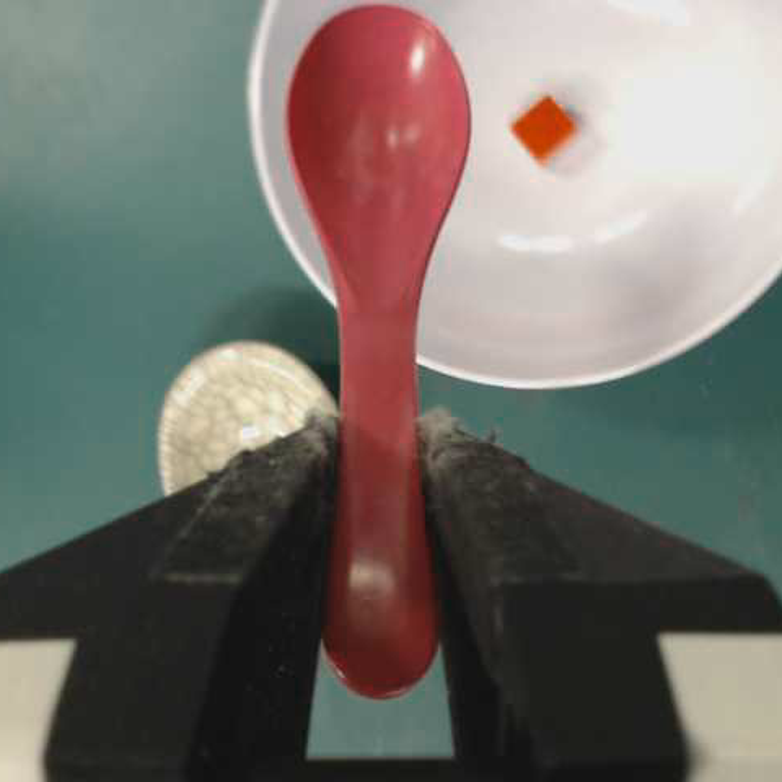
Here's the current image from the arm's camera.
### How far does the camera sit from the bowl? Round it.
approximately 0.27 m

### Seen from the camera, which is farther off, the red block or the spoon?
the red block

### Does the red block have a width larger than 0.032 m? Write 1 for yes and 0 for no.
0

